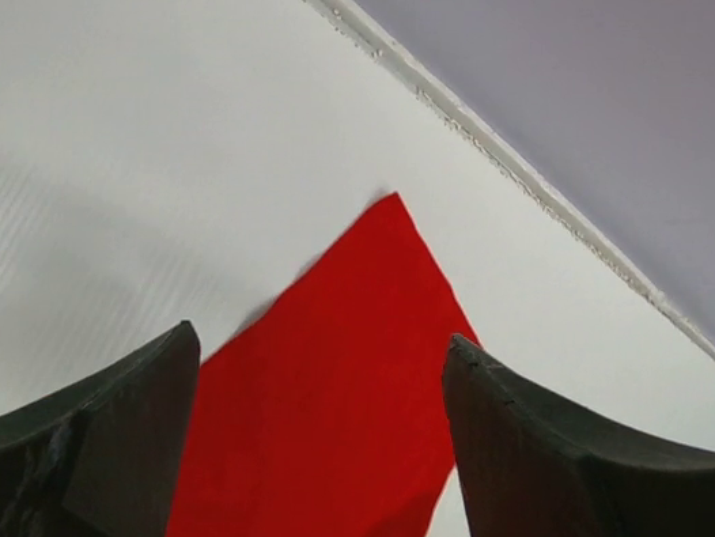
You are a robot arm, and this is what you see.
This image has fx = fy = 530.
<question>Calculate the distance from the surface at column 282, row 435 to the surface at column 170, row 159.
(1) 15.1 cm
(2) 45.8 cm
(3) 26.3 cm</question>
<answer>1</answer>
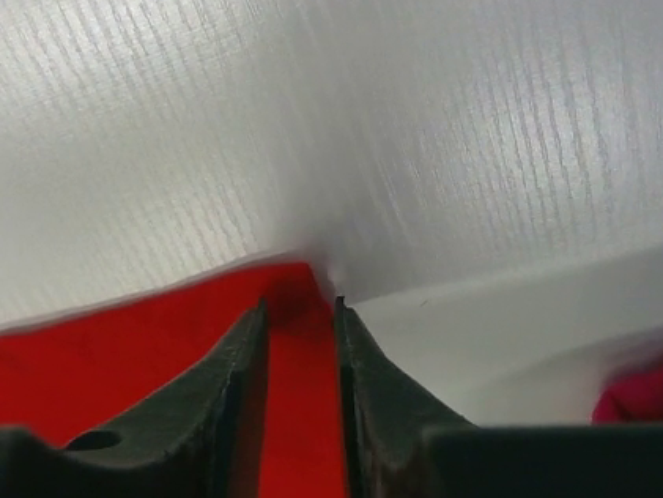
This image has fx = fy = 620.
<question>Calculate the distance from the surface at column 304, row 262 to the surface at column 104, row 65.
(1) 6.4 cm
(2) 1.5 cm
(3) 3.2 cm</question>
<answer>1</answer>
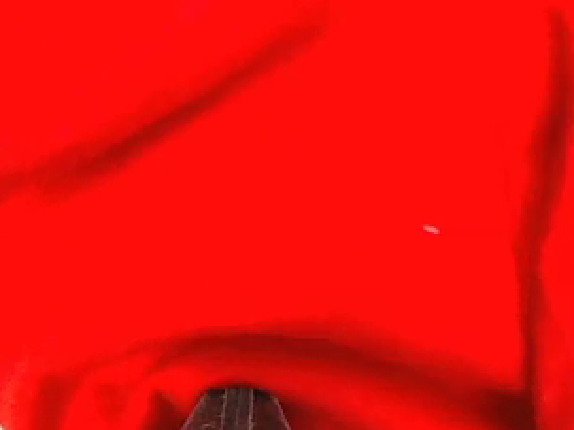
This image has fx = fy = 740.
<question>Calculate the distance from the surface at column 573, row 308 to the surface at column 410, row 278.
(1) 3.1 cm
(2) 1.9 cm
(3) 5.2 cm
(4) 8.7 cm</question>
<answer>1</answer>
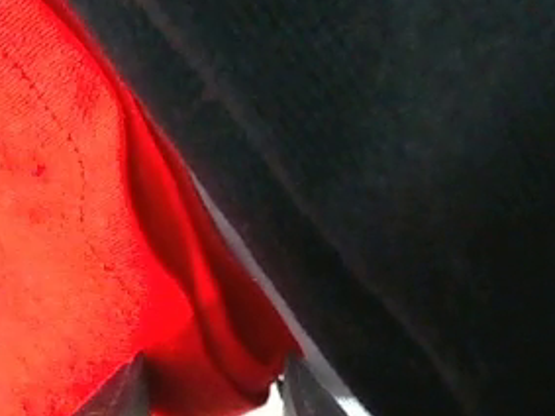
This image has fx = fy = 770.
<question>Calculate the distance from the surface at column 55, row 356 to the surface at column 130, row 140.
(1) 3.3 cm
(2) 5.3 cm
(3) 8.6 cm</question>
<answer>2</answer>
